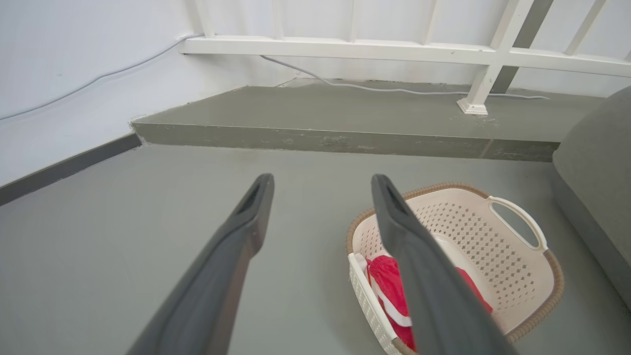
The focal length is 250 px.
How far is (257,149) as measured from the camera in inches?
28.25

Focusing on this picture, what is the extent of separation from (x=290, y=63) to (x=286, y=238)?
1.948ft

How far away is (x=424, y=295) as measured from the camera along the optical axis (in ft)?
0.21

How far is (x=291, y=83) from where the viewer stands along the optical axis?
854 mm

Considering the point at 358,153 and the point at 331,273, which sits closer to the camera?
the point at 331,273

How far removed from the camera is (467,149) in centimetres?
67.8

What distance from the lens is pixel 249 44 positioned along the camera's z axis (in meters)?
0.64

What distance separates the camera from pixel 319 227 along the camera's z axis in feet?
1.80

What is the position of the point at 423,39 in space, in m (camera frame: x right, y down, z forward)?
(0.276, -0.355, 0.615)

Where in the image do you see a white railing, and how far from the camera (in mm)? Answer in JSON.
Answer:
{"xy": [395, 47], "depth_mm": 618}

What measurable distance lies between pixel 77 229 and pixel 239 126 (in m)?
0.44

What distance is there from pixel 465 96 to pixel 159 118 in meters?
0.96

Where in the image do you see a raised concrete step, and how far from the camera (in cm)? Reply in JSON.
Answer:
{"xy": [344, 138], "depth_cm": 67.7}

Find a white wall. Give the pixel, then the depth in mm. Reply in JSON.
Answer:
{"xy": [66, 70], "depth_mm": 522}

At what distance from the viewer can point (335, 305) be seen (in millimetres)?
440

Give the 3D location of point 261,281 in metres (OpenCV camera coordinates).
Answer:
(-0.101, 0.195, 0.468)

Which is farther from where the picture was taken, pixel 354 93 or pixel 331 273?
pixel 354 93

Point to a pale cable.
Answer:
(370, 87)

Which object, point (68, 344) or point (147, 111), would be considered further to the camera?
point (147, 111)

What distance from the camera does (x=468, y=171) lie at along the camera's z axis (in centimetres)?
66.5

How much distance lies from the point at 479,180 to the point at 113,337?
84.5 centimetres
